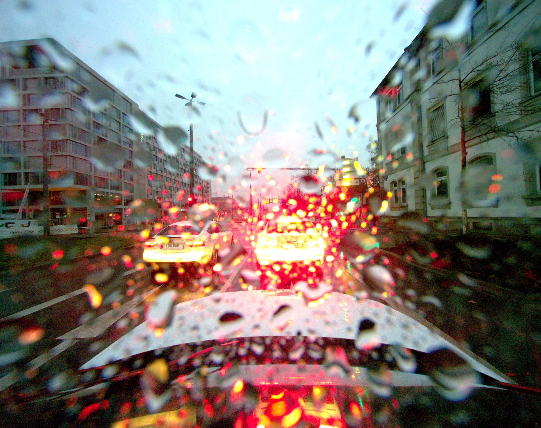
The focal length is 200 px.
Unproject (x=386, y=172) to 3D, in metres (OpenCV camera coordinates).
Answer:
(9.61, -3.35, 17.28)

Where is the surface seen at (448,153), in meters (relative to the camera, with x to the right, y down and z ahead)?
(9.68, -3.23, 11.24)

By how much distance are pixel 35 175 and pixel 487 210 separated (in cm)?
6550

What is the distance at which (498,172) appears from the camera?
8766mm

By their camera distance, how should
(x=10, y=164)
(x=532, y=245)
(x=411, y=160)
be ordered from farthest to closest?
1. (x=10, y=164)
2. (x=411, y=160)
3. (x=532, y=245)

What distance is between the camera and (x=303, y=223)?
16.5ft

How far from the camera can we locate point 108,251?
27.9 feet

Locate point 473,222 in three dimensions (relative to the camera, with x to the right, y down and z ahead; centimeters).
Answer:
(984, 45, 1000)

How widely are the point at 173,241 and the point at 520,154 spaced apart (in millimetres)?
12942

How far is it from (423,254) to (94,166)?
6054cm

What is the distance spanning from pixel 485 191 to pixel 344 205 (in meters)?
65.4

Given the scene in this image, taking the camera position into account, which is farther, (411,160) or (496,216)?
(411,160)

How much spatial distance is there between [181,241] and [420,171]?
14751 millimetres

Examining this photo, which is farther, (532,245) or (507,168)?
(507,168)

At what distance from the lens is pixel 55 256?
7885 millimetres

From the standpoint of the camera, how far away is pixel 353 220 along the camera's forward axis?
3653cm

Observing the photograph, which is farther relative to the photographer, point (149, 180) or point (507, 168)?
point (149, 180)

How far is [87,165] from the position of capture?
43804 millimetres

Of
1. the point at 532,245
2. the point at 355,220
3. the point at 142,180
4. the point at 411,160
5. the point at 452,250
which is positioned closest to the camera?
the point at 452,250

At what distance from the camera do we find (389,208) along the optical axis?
56.4 feet

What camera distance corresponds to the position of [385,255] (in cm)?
751

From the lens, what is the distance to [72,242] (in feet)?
46.2

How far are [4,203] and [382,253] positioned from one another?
73681mm
